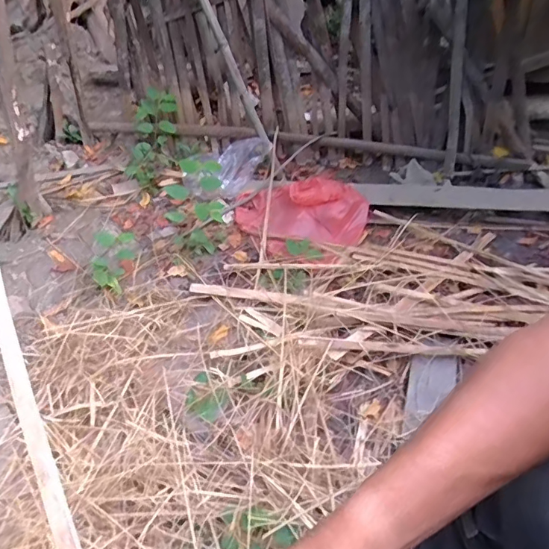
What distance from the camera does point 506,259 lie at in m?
1.277

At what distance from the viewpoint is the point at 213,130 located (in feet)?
5.456

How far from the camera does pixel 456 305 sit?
1.115m

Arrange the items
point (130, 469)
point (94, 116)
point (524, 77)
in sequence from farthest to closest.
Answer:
1. point (94, 116)
2. point (524, 77)
3. point (130, 469)

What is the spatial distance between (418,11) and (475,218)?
0.592m

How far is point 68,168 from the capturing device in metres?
1.543

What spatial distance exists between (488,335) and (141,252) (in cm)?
89.5

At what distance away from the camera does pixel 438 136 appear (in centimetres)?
142.5

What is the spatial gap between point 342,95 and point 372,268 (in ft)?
1.988

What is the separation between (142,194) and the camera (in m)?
1.526

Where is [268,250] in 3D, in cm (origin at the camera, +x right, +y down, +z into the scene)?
(-1.6, -6.8, 132.4)

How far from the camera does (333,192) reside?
1387 mm

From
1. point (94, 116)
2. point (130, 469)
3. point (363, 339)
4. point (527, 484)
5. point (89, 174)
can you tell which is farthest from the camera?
point (94, 116)

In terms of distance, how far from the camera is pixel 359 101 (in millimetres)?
1479

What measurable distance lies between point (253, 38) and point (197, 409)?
107.6 cm

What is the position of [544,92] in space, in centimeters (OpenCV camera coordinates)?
(87.6, -59.1, 153.8)

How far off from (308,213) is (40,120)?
101.1cm

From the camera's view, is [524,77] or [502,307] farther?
[524,77]

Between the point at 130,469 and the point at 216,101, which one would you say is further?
the point at 216,101

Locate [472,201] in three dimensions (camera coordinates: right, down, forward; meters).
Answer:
(0.585, -0.217, 1.402)

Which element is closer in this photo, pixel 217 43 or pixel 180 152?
pixel 217 43

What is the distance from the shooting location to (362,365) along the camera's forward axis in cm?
103.3

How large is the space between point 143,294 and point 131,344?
206mm
